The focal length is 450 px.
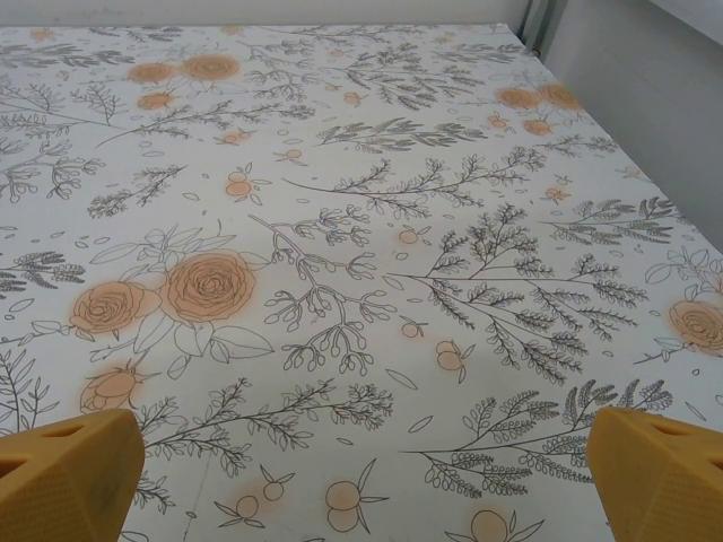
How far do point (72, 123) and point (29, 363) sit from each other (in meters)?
0.165

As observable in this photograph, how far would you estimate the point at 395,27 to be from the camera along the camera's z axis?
0.389 meters

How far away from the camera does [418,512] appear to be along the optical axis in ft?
0.468

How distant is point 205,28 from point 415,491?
14.80 inches

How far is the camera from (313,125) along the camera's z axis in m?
0.281

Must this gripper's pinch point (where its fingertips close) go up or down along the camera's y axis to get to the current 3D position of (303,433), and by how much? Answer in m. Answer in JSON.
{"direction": "down", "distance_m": 0.023}

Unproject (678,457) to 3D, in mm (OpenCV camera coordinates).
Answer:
(50, 30, 69)

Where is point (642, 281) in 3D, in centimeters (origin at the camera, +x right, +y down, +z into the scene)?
(13.7, 0.6, 21.6)

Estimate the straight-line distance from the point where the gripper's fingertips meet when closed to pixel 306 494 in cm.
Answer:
6.6

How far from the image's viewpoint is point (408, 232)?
0.226 metres

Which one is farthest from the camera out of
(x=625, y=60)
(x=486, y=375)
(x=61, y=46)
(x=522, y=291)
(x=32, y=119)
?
(x=625, y=60)

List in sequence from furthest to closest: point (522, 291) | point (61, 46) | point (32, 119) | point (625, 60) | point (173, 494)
point (625, 60)
point (61, 46)
point (32, 119)
point (522, 291)
point (173, 494)

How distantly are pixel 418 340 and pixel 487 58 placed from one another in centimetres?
28.3

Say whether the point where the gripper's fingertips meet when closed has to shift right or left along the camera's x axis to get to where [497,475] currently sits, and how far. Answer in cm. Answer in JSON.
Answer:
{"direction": "right", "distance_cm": 4.6}

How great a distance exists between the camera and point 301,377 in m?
0.170

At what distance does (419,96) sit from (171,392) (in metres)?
0.253

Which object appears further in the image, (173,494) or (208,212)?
(208,212)

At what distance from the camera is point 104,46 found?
0.328 meters

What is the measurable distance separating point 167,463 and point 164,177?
0.153 m

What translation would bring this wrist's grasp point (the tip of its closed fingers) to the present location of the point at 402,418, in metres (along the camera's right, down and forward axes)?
(0.014, 0.020, 0.069)

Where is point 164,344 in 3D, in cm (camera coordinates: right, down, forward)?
(-7.8, 3.0, 17.5)

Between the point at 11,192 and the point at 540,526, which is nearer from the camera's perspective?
the point at 540,526

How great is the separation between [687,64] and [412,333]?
349 mm

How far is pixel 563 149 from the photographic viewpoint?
28.5cm

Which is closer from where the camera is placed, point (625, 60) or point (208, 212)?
point (208, 212)

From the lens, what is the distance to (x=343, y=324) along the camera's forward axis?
187 mm

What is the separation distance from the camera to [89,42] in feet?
1.089
